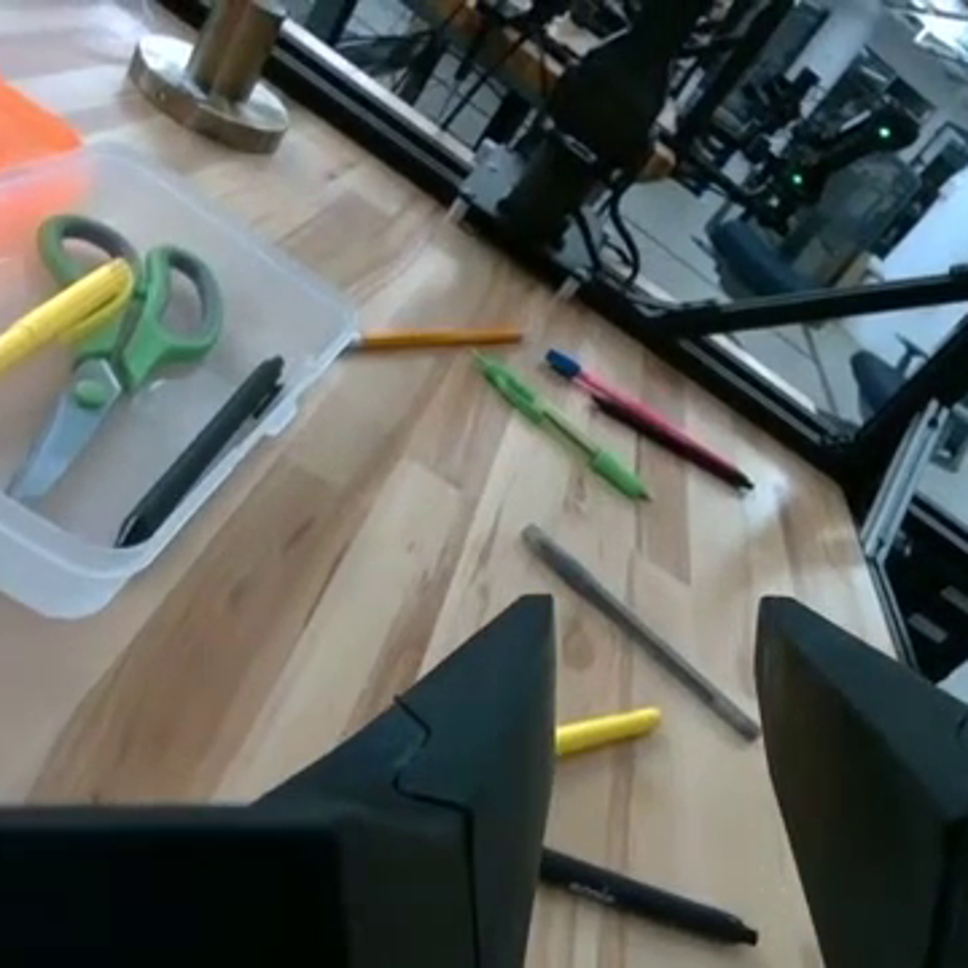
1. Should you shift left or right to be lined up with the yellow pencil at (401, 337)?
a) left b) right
a) left
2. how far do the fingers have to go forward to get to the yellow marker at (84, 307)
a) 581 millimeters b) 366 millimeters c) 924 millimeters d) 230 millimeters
d) 230 millimeters
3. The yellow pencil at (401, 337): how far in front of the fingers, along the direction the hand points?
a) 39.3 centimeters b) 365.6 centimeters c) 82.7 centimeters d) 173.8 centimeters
a) 39.3 centimeters
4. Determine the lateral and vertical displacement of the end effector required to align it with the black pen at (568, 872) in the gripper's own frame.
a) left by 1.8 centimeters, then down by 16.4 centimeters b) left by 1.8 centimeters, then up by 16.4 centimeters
a) left by 1.8 centimeters, then down by 16.4 centimeters
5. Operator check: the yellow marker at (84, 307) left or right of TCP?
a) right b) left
b) left
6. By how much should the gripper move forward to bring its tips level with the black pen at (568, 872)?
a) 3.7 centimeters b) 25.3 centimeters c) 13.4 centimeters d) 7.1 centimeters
c) 13.4 centimeters
